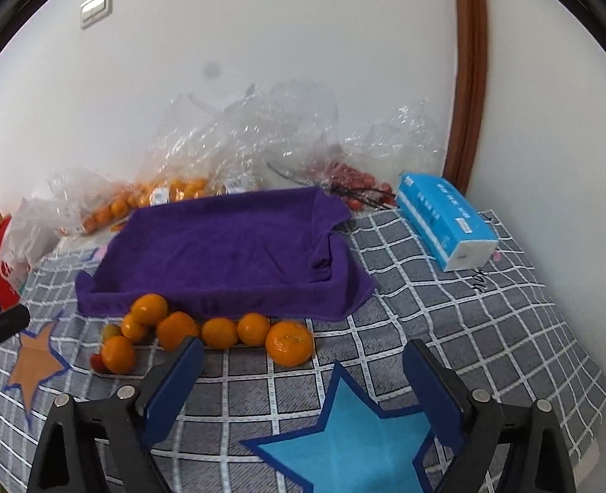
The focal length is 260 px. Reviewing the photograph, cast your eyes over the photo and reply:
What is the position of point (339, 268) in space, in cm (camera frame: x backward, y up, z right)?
(-26.8, -2.3, 3.9)

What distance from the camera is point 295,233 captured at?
0.365 m

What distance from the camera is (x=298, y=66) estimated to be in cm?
40.9

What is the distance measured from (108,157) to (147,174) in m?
0.162

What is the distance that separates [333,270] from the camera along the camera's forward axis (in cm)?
27.3

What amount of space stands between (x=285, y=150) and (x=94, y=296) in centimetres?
33.6

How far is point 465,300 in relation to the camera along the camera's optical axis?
0.249 meters

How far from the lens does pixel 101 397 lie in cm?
16.8

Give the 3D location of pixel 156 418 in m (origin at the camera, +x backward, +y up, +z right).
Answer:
(-0.057, -0.053, -0.047)

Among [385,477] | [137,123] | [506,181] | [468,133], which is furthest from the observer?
[468,133]

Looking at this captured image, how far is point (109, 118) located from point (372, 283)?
61.4cm

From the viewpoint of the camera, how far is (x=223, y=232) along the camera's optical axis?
37.4 centimetres

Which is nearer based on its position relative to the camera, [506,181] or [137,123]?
[506,181]

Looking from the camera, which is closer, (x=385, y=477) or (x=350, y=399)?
(x=385, y=477)

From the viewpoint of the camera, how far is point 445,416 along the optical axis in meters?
0.061

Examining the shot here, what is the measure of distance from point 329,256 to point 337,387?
143mm

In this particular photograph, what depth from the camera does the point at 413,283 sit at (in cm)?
27.4
